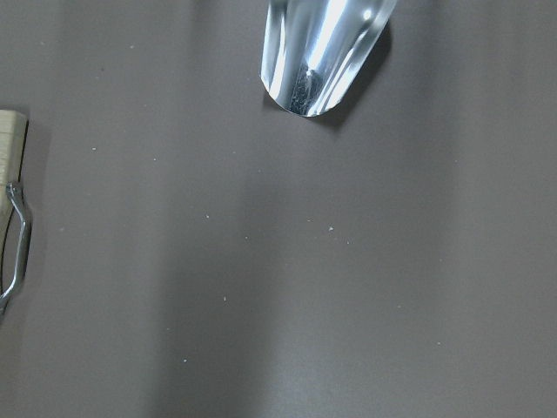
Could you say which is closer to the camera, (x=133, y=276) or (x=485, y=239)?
(x=485, y=239)

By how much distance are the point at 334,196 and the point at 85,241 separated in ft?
0.71

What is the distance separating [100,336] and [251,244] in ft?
0.49

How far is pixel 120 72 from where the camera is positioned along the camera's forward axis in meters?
0.35

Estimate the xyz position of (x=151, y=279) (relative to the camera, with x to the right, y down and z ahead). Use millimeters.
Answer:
(-108, 61, 339)

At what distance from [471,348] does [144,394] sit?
0.869 ft

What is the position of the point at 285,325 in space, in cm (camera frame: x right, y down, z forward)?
(0.4, 9.5, 32.6)

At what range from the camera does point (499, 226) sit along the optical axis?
1.035 ft

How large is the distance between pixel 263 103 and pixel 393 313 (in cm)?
20.3

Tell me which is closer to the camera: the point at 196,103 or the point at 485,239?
the point at 485,239

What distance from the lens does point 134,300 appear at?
34.0cm

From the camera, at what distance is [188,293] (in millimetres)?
335

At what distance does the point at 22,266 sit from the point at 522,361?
418mm

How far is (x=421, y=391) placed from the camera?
0.31 meters

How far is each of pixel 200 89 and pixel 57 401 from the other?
293 millimetres

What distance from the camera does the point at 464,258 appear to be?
0.32 m

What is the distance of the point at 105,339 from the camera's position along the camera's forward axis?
340mm

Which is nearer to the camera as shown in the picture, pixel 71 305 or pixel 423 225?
pixel 423 225

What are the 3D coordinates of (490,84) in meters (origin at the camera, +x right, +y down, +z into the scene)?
(0.170, -0.100, 0.324)

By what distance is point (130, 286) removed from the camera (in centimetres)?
34.1

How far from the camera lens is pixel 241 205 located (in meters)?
0.34
